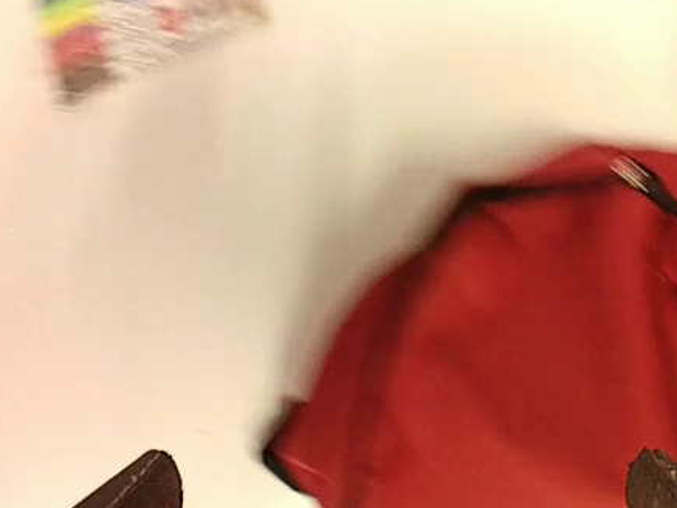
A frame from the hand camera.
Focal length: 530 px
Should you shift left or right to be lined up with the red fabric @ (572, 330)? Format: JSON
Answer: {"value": "right"}
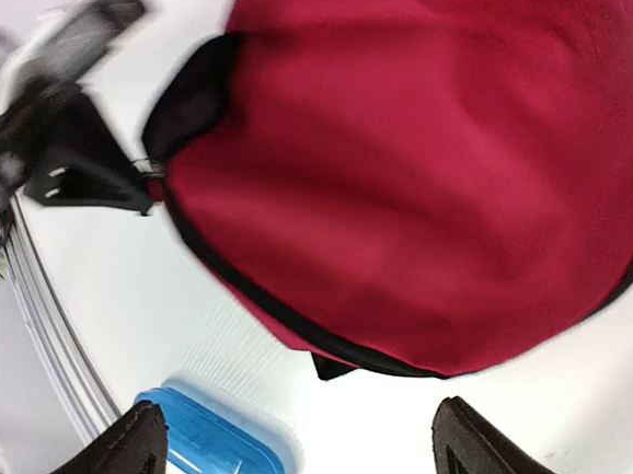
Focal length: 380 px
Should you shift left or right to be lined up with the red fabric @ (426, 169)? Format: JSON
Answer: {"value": "right"}
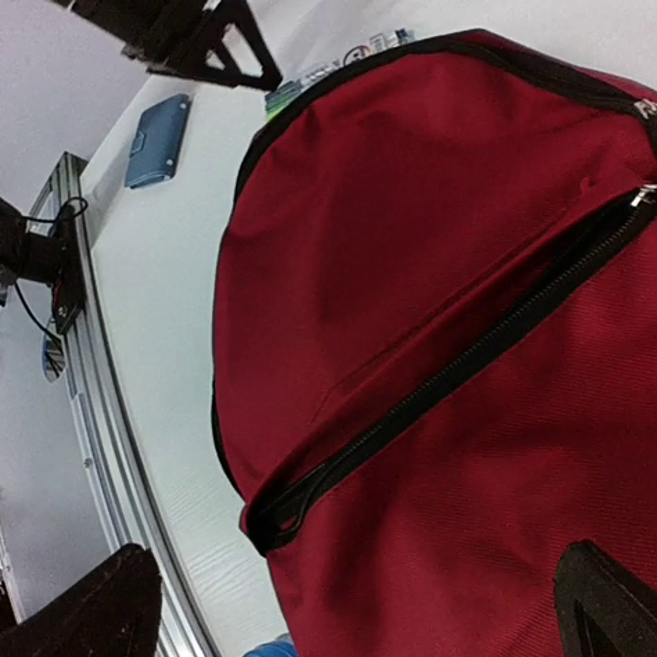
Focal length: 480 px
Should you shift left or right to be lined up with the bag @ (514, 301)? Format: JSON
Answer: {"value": "right"}
